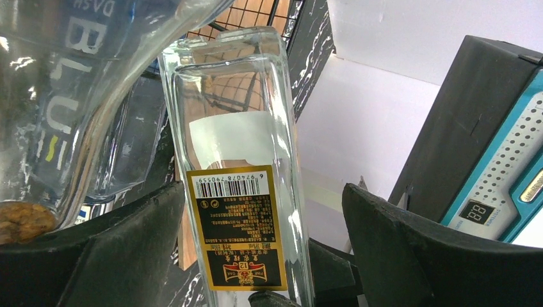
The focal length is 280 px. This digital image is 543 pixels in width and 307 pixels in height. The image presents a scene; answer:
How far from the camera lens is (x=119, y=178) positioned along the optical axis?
0.653 feet

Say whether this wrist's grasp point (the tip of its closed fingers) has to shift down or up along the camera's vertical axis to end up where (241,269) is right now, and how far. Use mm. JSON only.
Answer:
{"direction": "down", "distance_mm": 43}

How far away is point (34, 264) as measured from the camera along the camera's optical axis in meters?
0.054

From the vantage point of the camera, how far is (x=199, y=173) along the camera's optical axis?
0.454 feet

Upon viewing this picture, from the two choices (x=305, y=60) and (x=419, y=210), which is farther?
(x=305, y=60)

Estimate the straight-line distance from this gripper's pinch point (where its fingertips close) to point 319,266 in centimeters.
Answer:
10.6

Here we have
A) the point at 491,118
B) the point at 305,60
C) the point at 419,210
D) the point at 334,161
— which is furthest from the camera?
the point at 334,161

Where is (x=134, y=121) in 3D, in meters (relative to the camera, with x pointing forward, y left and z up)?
(0.195, 0.093, 0.025)

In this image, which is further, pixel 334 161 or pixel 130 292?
pixel 334 161

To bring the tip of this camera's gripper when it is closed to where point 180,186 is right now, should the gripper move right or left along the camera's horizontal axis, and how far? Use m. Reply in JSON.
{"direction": "left", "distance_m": 0.043}

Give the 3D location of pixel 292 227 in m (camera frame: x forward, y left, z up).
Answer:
(0.141, -0.013, -0.036)

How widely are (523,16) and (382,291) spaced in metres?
0.562

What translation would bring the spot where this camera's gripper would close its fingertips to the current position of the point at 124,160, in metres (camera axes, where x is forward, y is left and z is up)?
(0.050, 0.100, 0.015)

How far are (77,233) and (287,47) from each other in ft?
1.593

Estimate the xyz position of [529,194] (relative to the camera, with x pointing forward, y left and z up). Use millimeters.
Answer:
(173, -166, -24)

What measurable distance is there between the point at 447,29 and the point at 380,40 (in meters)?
0.148

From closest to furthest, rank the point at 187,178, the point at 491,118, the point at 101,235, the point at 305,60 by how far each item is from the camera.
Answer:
the point at 101,235 < the point at 187,178 < the point at 491,118 < the point at 305,60

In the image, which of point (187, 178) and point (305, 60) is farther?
point (305, 60)

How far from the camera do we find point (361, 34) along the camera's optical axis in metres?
0.662

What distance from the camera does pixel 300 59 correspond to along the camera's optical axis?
57.2 cm

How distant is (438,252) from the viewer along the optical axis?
6.6 cm

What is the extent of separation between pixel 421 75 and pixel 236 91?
677mm

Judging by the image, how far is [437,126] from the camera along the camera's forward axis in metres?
0.344

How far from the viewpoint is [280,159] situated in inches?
5.21

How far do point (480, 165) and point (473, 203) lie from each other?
1.16 inches

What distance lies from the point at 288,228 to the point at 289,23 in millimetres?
427

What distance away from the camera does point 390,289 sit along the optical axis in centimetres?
9.2
